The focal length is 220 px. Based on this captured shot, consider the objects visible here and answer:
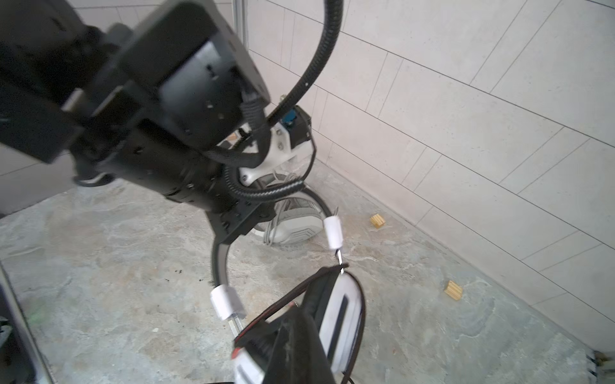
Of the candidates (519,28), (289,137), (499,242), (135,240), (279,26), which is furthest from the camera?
(279,26)

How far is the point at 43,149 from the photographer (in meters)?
0.110

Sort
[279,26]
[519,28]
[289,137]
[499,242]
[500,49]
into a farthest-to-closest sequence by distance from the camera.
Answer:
[279,26]
[499,242]
[500,49]
[519,28]
[289,137]

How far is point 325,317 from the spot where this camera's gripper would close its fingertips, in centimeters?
11.0

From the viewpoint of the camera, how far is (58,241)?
17.75 inches

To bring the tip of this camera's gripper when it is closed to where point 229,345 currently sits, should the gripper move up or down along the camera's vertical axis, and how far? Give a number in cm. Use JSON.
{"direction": "down", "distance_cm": 18.3}

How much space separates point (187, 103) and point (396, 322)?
0.512 metres

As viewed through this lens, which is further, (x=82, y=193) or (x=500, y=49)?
(x=82, y=193)

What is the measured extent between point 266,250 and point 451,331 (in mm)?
433

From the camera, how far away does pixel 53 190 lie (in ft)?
1.811

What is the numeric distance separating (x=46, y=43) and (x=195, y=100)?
0.069 meters

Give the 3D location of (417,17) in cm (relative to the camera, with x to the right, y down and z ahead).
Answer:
(23.4, -34.2, 41.8)

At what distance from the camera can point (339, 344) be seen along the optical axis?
193 mm

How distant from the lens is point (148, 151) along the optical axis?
0.479 ft

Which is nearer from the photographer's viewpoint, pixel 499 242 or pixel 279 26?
pixel 499 242

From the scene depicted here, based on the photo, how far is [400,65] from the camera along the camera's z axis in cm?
47.4

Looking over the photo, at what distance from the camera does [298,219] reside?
45.2 centimetres

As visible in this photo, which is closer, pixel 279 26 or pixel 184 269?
pixel 184 269

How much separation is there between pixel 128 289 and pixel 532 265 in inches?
34.33

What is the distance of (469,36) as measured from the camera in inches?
15.19

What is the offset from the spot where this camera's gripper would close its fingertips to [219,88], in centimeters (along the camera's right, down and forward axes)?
(-4.4, -11.5, 3.2)

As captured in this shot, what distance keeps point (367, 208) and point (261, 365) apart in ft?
1.762

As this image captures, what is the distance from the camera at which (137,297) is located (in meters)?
0.411

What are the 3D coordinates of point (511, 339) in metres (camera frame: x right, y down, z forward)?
(0.470, 0.270, 0.468)

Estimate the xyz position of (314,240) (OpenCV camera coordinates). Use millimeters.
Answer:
(45, 81, 541)

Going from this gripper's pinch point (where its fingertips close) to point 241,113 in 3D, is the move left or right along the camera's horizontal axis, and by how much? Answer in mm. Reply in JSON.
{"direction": "left", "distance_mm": 34}

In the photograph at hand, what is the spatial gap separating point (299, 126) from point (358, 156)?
479 mm
